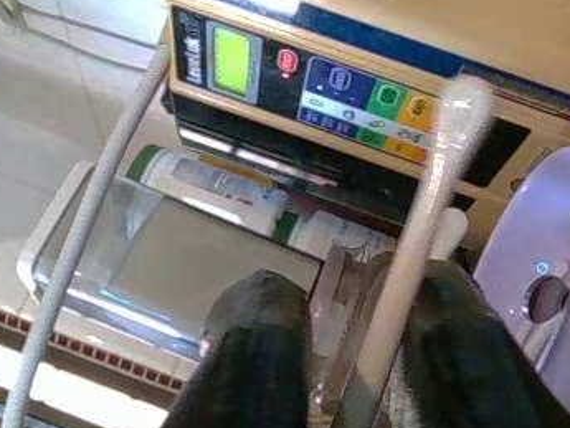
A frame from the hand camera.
Depth of the white stick at <425, 210> from the viewer? Roughly is fine. Write numbers in words.
Answer: nine centimetres
Say the depth of point <412, 397>. Roughly is fine. Write numbers in words.
Answer: eight centimetres
Is point <440, 384> at less than 15 centimetres from the camera? Return a boolean.
Answer: true
